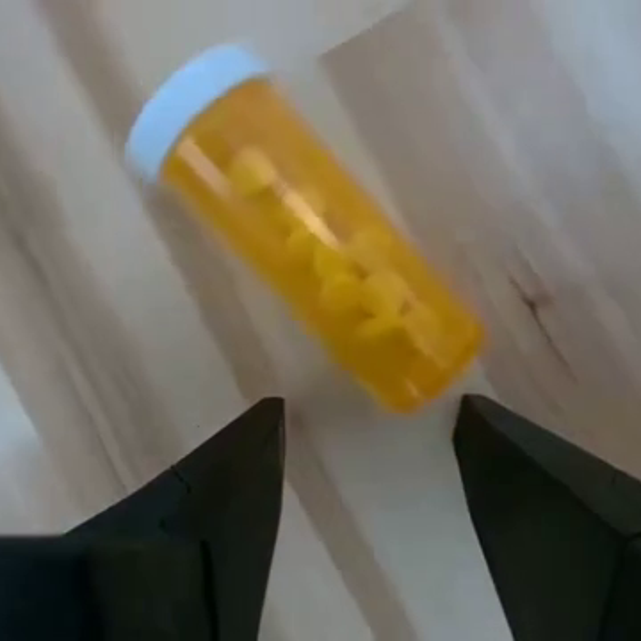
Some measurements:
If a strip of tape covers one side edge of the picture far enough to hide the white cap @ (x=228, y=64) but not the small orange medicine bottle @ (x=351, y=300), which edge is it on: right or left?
left

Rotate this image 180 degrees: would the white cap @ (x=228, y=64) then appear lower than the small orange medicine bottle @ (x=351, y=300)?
yes

